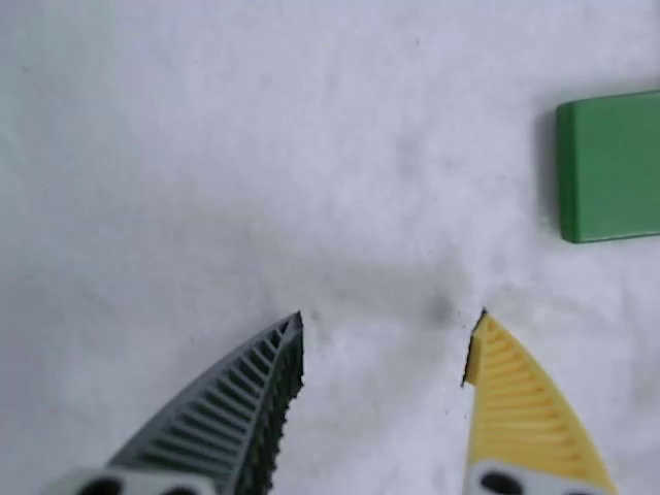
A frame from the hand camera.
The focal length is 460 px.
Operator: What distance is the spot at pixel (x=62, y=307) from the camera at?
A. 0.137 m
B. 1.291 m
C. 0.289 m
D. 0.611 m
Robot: A
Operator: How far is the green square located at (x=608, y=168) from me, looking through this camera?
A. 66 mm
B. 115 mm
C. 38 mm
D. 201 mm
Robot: B
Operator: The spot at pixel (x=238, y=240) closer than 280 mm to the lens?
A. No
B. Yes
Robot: B
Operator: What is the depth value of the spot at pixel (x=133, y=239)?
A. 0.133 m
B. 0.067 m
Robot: A
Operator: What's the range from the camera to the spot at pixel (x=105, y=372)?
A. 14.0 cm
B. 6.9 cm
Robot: A
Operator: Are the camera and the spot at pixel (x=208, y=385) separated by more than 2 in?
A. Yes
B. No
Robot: A
